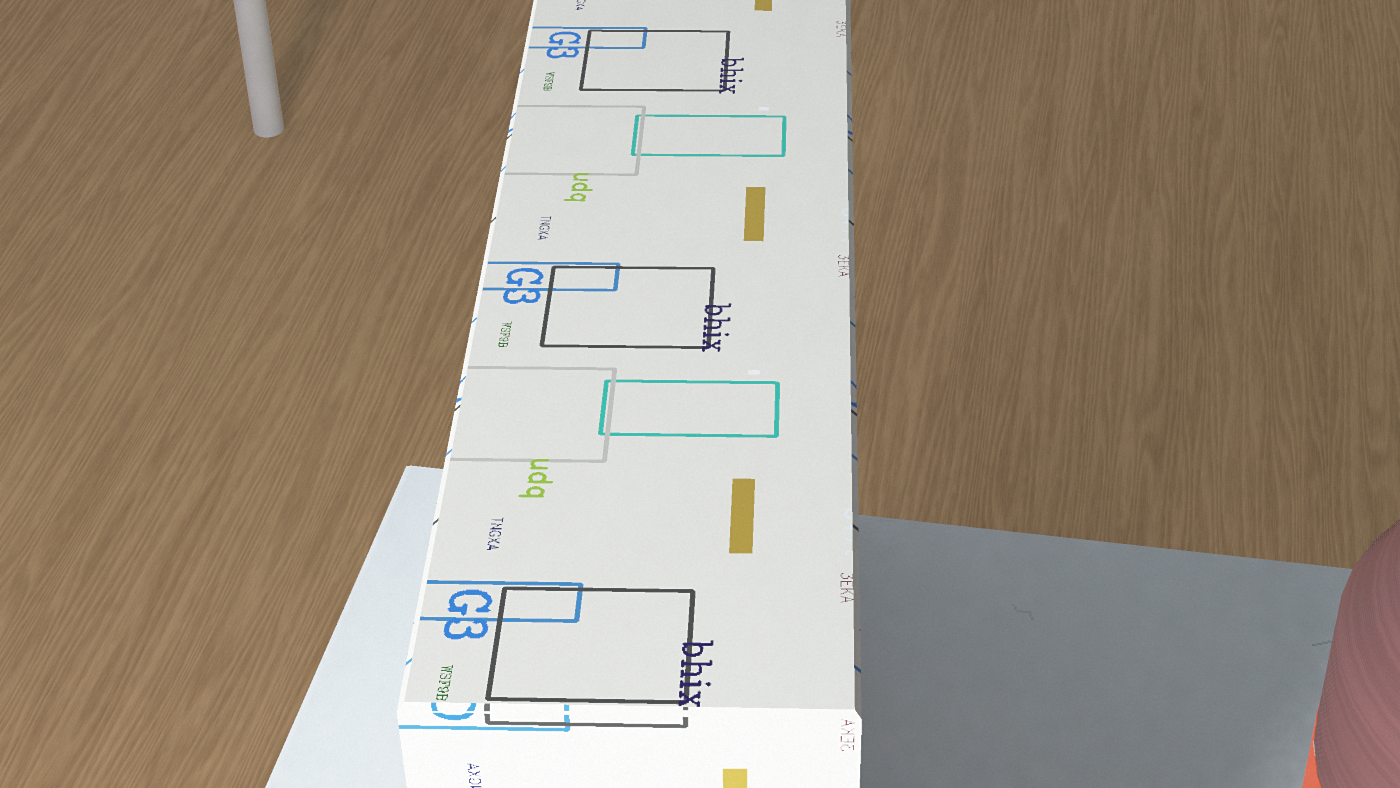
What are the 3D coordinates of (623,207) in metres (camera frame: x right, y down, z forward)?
(-0.011, -0.027, 0.355)

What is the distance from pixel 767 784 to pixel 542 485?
0.050 metres

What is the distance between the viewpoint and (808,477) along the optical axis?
1.003 ft

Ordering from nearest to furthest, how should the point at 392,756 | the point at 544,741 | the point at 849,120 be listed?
the point at 544,741, the point at 849,120, the point at 392,756

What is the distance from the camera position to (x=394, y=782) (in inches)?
18.68

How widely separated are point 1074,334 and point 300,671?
2.277 feet

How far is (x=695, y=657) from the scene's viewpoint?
28.1 centimetres

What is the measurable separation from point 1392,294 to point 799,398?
1776 millimetres

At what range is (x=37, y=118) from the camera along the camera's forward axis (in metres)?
2.257

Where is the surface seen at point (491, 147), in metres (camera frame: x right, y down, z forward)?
(-0.190, -0.225, 2.204)

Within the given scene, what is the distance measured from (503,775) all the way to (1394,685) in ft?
0.346

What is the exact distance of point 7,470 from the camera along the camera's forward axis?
185.4 cm

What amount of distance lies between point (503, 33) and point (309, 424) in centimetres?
61.6

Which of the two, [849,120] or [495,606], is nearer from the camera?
[495,606]

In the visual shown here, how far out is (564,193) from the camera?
1.174 ft

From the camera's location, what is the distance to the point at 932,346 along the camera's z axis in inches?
77.04

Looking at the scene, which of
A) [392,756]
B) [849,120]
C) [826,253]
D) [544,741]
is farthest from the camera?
[392,756]

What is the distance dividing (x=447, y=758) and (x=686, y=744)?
2.8 cm

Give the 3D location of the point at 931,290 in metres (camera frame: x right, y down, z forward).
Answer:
(0.194, -0.087, 2.017)

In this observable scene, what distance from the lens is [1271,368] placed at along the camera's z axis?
1.926 metres

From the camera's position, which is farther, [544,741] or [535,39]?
[535,39]

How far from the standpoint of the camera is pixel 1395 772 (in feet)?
0.931
